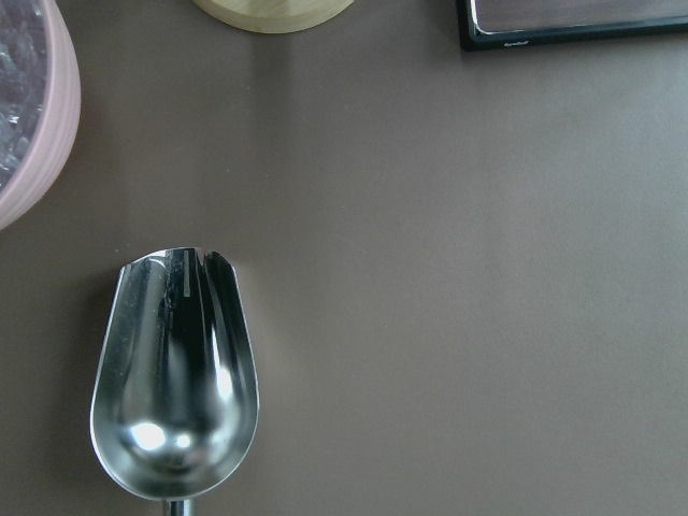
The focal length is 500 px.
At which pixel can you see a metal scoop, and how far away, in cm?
(177, 376), 30.7 cm

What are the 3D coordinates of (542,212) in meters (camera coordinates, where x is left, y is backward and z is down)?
(-0.136, -0.342, -0.030)

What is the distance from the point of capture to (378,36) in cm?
33.5

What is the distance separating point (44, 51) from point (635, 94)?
1.226 ft

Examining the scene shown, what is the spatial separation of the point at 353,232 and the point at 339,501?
0.183 meters

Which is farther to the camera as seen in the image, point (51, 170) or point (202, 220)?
point (202, 220)

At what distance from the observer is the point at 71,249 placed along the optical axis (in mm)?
327

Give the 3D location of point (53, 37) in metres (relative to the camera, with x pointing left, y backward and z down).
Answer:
(0.138, -0.234, -0.104)

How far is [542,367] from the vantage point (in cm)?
34.4

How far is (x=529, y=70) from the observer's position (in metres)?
0.340

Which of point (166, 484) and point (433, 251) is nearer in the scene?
point (166, 484)

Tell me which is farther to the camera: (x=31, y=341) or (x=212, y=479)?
(x=31, y=341)

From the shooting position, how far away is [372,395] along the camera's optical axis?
1.111ft

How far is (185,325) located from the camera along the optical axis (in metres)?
0.311

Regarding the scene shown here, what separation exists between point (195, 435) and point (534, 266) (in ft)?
0.817

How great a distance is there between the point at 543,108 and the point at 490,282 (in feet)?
0.410

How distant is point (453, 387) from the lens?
13.43 inches

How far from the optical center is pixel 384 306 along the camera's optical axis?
0.338 m
